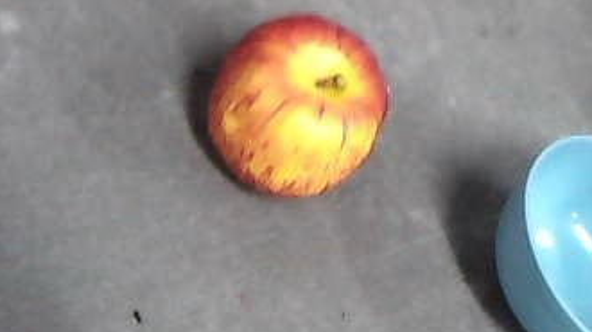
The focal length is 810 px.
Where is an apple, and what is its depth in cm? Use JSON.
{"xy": [300, 97], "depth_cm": 32.3}
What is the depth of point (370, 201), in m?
0.394
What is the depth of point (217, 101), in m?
0.334
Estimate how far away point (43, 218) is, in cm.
31.1
